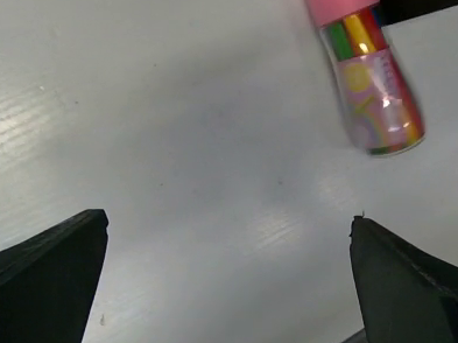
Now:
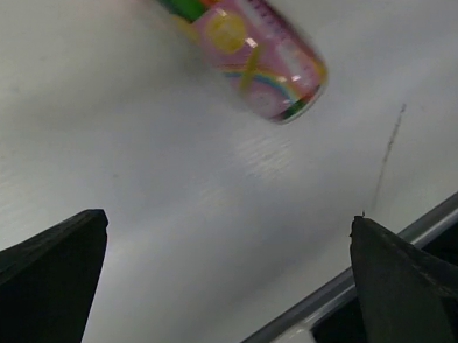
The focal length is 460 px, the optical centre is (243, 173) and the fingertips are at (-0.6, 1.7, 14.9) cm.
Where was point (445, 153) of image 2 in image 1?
out of view
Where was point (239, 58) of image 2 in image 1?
[359, 98]
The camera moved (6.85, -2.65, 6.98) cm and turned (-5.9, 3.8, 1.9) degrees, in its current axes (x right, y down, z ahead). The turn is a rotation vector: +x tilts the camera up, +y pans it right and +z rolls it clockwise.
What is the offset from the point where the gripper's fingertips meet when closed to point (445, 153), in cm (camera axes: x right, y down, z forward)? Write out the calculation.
In image 1: out of view, so can't triangulate
Depth ≈ 33.0 cm
Right of the camera = (x - centre x) * depth / focal length = (445 - 243) * 33.0 / 460 = 14.5 cm
Down from the camera = (y - centre y) * depth / focal length = (153 - 173) * 33.0 / 460 = -1.4 cm
Offset = (right, down, depth) - fingertips = (14.5, -1.4, 33.0) - (-0.6, 1.7, 14.9) = (15.1, -3.1, 18.1) cm
Between the fingers? no
